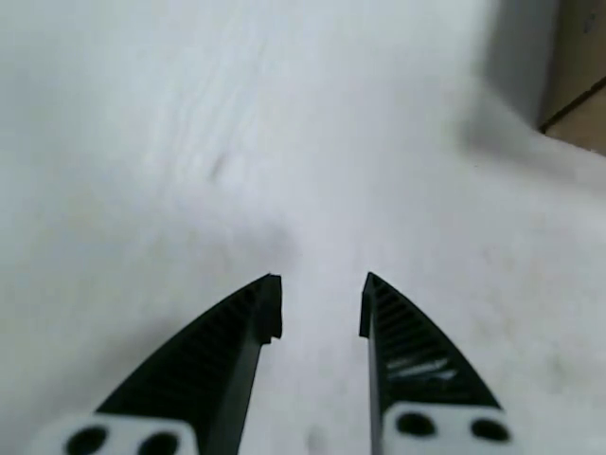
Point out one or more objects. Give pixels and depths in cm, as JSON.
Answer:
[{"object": "box", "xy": [579, 75], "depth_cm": 16.8}]

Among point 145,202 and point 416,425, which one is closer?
point 416,425

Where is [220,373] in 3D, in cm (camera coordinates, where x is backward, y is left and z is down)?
(-9.2, 1.8, 3.1)

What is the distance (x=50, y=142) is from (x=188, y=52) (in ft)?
0.223

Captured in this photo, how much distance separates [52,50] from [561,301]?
0.234m

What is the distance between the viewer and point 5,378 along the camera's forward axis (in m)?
0.145

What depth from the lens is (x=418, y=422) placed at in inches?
3.05

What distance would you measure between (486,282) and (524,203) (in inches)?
1.59

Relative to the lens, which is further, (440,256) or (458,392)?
(440,256)

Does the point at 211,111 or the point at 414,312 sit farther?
the point at 211,111

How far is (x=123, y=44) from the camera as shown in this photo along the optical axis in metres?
0.185

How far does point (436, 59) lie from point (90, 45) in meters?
0.154

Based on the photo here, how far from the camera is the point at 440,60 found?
200 millimetres

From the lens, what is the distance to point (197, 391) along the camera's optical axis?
8.7 centimetres

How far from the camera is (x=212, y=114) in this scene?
0.180m

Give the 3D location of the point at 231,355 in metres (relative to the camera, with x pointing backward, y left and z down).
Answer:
(-0.098, 0.017, 0.029)

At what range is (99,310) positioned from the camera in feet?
0.506

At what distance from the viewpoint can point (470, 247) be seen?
0.576 ft
